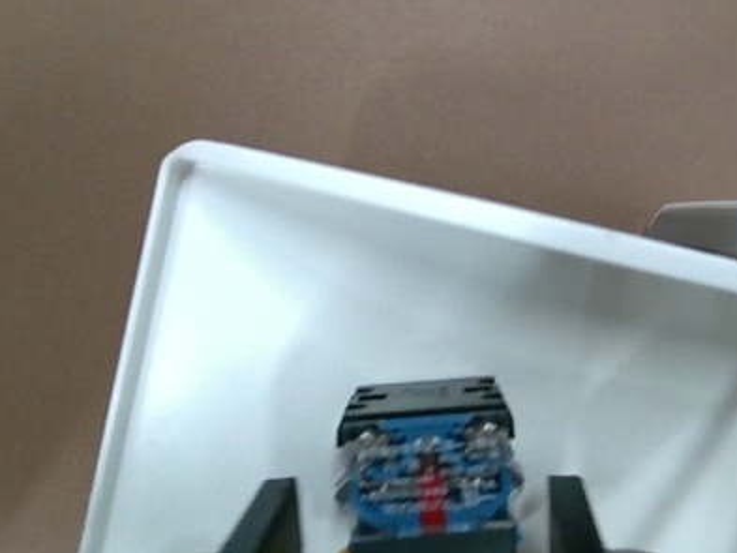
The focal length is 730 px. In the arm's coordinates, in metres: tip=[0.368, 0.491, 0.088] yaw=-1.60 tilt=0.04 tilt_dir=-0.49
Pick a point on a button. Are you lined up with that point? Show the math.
Button: at (428, 493)
Spot straight below the gripper: (421, 506)
Offset right in the image: about 0.003 m
Offset up in the image: about 0.012 m
Image right, in the arm's axes = (cos(yaw), sin(yaw)) = (cos(-1.60), sin(-1.60)) = (-0.029, -1.000)
Image up, in the arm's axes = (-sin(yaw), cos(yaw)) = (1.000, -0.029)
Move = offset right * image right + offset up * image up = 0.003 * (-0.029, -1.000) + 0.012 * (1.000, -0.029) = (0.012, -0.003) m
New position = tip + move = (0.368, 0.491) + (0.012, -0.003) = (0.380, 0.488) m
Distance to move = sqrt(0.012^2 + (-0.003)^2) = 0.012 m
Lined up (within 0.02 m)? 0.012 < 0.02, so yes
